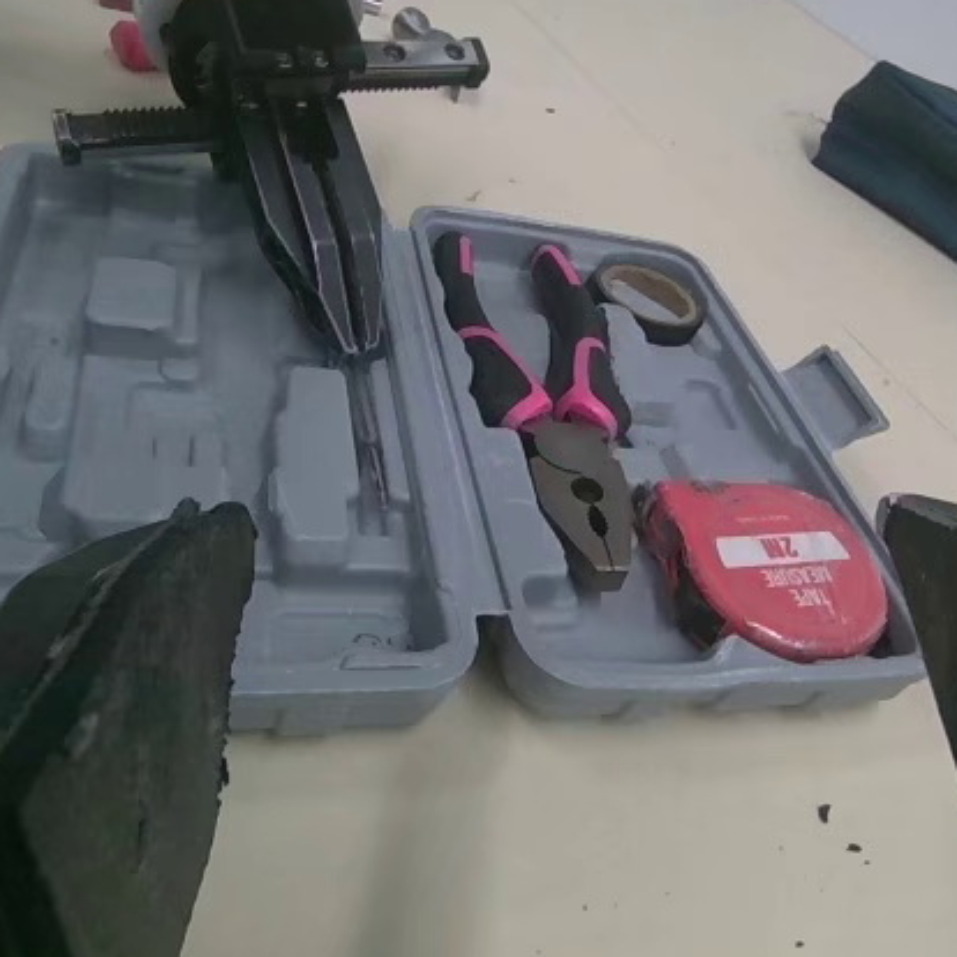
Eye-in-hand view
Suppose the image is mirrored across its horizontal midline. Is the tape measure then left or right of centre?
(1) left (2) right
2
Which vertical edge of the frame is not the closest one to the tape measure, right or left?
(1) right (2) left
2
